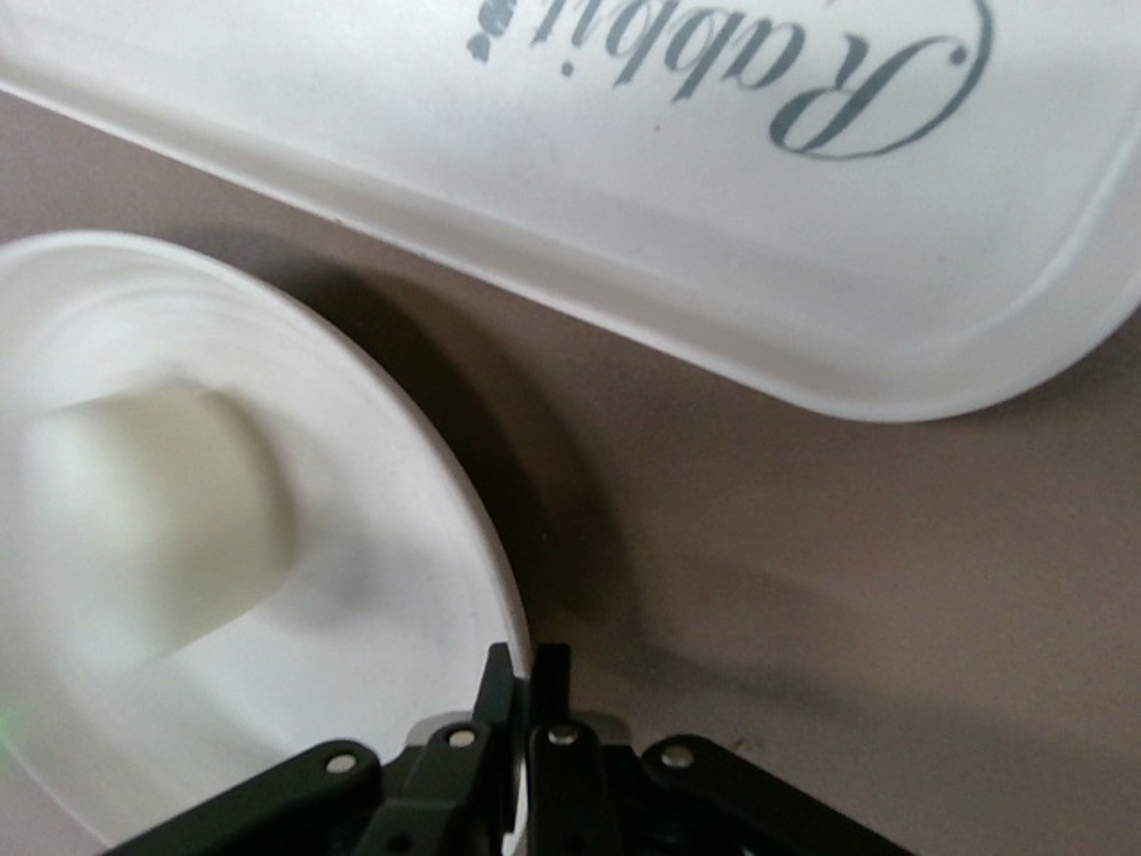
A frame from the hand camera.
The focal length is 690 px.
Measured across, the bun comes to 63 mm.
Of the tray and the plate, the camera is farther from the plate.
